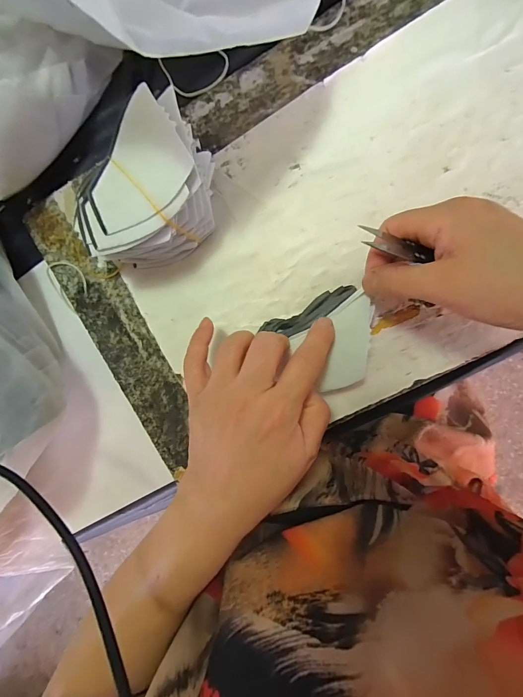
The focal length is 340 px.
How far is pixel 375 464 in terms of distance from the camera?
348 millimetres

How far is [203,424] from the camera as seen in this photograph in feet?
0.739

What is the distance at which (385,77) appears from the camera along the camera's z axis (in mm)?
259

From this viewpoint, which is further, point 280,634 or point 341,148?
point 341,148

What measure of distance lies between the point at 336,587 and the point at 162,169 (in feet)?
1.023

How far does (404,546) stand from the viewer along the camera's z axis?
0.837ft

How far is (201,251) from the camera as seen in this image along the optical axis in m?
0.292

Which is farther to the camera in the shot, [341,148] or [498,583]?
[341,148]

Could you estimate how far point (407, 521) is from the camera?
10.44 inches

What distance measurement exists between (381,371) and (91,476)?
12.55 inches

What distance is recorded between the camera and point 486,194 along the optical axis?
0.264 metres

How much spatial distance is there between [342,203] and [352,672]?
12.40 inches

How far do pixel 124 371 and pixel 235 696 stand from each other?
9.47 inches

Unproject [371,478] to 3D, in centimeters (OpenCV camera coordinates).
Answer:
(10.9, 12.8, 33.1)

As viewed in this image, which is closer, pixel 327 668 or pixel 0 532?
pixel 327 668

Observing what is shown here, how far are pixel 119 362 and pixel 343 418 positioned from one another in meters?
0.211

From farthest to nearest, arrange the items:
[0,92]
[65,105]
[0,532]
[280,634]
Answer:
[0,532] → [65,105] → [0,92] → [280,634]

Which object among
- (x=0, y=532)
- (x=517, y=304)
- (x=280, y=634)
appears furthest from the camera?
(x=0, y=532)

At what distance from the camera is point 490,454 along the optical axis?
418 millimetres

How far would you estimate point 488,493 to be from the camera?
1.093 feet

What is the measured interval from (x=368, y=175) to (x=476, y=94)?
0.095 metres

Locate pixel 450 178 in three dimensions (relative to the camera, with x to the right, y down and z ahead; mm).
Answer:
(148, -134, 264)

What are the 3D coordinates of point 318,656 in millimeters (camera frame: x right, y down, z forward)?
(34, 182, 199)
